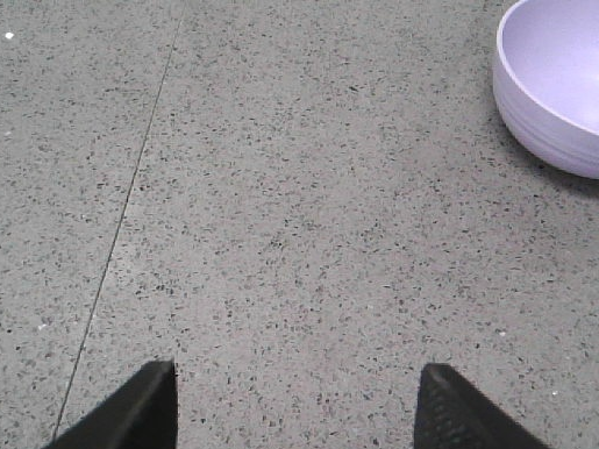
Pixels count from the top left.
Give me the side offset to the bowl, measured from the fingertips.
Right by 18.4 cm
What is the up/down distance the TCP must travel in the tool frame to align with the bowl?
Up by 5.4 cm
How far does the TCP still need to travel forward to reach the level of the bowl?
28.6 cm
